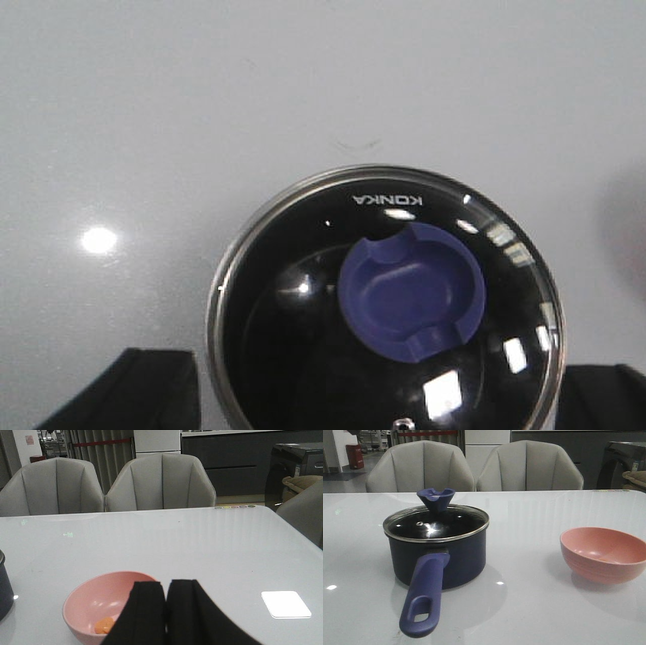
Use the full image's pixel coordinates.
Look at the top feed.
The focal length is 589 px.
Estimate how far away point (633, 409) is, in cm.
9.1
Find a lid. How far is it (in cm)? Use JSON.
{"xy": [383, 348], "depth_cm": 23.0}
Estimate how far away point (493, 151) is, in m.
0.444
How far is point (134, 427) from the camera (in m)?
0.086
